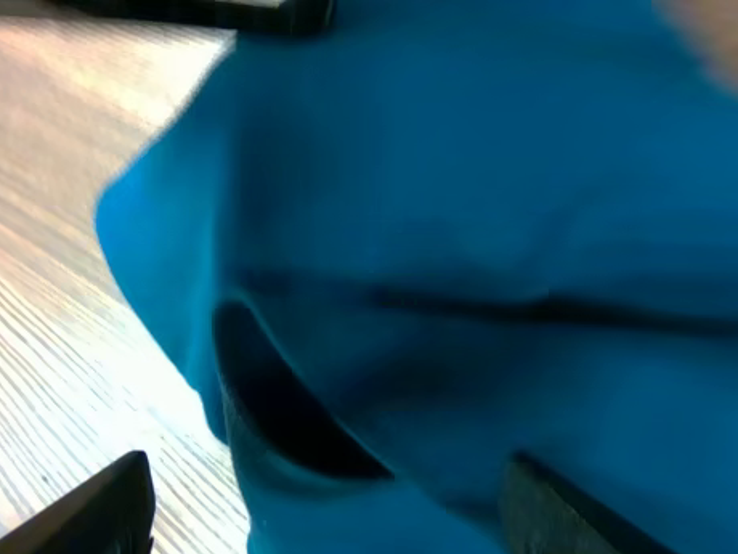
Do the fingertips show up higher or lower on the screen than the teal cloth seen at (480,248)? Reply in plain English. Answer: The fingertips are lower in the 2D image.
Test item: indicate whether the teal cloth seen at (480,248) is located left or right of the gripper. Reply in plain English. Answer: Right, that's it.
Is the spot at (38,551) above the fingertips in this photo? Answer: No.
